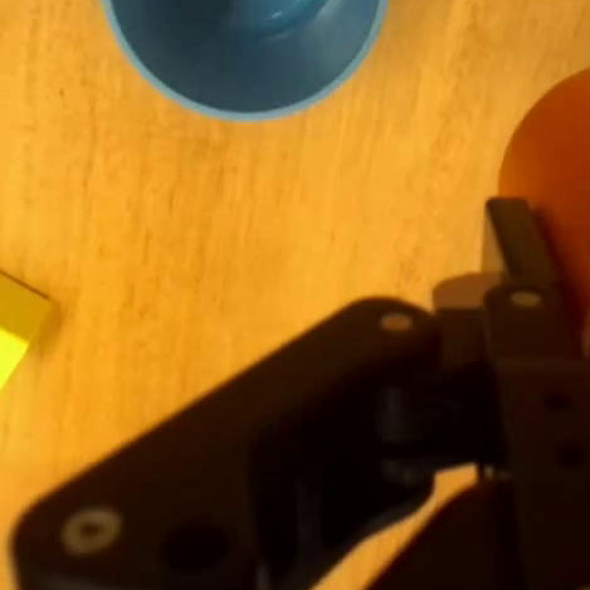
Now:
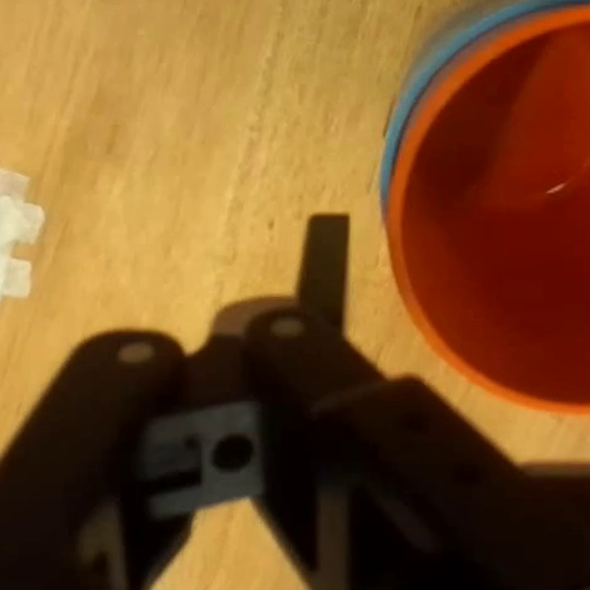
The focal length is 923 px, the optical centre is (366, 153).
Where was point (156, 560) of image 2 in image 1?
on the gripper
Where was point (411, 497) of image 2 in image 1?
on the gripper
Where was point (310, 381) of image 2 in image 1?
on the gripper
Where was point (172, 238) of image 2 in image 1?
out of view
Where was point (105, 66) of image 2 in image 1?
out of view
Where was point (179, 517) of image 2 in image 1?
on the gripper
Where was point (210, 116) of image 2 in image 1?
out of view
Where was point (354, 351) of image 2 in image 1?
on the gripper
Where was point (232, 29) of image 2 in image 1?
out of view
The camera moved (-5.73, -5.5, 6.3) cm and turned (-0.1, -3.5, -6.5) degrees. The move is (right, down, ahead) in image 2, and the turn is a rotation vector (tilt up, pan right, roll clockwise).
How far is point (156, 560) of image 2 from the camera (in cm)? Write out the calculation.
In image 1: it moves with the camera, so can't triangulate
Depth ≈ 11.1 cm
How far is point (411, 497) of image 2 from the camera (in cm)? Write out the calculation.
In image 1: it moves with the camera, so can't triangulate
Depth ≈ 8.4 cm
